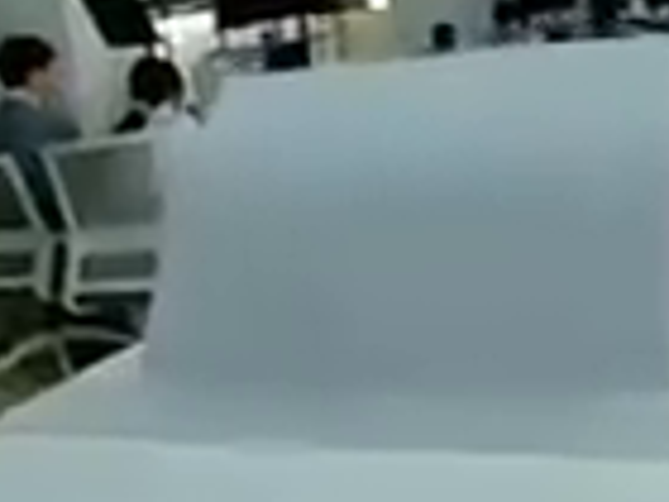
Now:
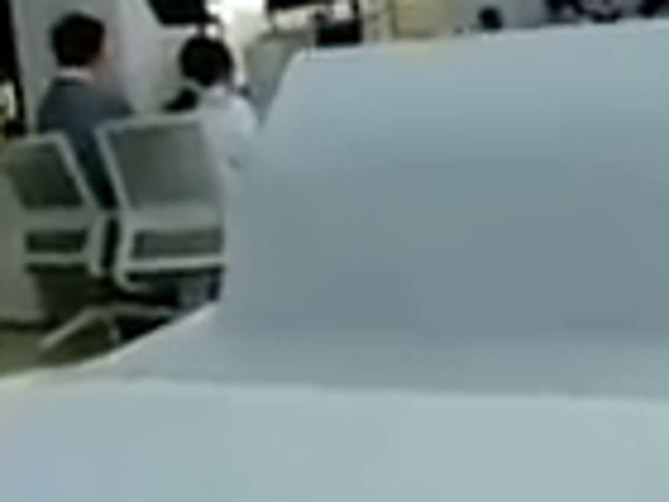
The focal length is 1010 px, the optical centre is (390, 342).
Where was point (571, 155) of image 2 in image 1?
[523, 188]
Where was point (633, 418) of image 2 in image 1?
[596, 481]
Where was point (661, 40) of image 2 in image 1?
[621, 60]
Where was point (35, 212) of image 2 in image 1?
out of view
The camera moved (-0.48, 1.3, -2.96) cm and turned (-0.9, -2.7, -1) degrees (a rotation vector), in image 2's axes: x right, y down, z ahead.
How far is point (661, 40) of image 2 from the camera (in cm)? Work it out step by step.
Match in image 1: (621, 60)
Lens distortion: too large to triangulate
Depth ≈ 40.8 cm
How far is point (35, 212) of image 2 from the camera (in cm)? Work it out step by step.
Match in image 1: out of view, so can't triangulate
Depth ≈ 370.5 cm
